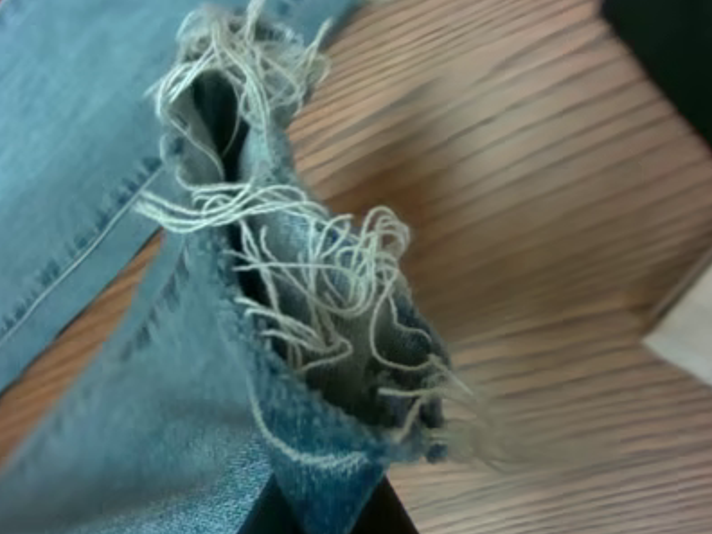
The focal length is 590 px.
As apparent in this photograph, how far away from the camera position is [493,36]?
0.258m

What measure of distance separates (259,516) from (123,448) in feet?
0.969

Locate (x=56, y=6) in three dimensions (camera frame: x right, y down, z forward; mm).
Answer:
(-165, -144, 309)

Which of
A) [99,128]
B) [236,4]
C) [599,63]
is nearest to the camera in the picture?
[599,63]

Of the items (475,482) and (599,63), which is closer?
(599,63)

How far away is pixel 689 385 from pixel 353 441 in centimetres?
22.8

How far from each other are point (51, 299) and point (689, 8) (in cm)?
34.9

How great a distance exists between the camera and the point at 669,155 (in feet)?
0.815

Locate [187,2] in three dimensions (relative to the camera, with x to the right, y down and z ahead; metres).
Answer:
(-0.086, -0.135, 0.291)

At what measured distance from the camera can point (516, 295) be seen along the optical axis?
10.73 inches

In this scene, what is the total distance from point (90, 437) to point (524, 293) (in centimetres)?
25.7

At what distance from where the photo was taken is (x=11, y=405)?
14.17 inches

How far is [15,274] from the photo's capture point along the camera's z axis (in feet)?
1.117

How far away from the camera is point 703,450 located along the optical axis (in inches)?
10.32

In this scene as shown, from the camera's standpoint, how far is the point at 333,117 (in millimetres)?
281

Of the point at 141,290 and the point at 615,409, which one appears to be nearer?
the point at 615,409

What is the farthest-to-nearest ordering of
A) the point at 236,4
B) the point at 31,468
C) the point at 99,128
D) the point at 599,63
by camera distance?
the point at 31,468
the point at 99,128
the point at 236,4
the point at 599,63

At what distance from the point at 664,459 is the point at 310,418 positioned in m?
0.238

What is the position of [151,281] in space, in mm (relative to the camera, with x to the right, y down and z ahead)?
(-113, 8, 317)

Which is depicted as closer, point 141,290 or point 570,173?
point 570,173

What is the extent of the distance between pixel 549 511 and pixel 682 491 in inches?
2.29

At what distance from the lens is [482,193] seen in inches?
10.59

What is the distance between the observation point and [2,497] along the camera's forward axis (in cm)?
36.5
